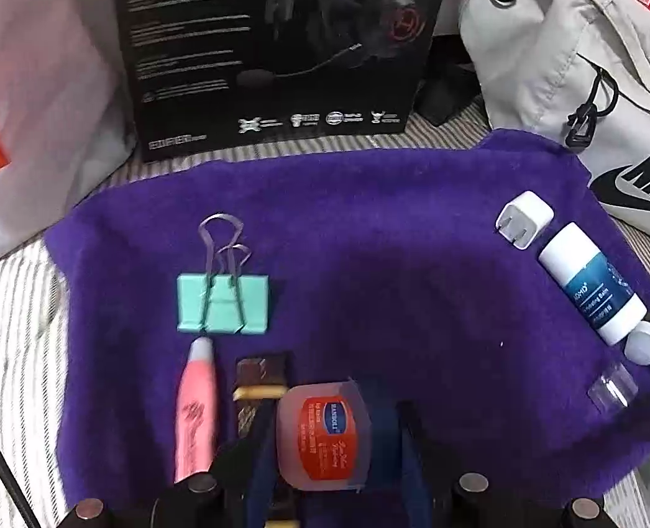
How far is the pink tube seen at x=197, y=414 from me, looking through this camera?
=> Around 5.4 inches.
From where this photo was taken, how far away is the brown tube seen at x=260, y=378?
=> Roughly 5.9 inches from the viewpoint.
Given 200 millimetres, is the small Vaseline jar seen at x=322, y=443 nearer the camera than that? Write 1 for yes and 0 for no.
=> 1
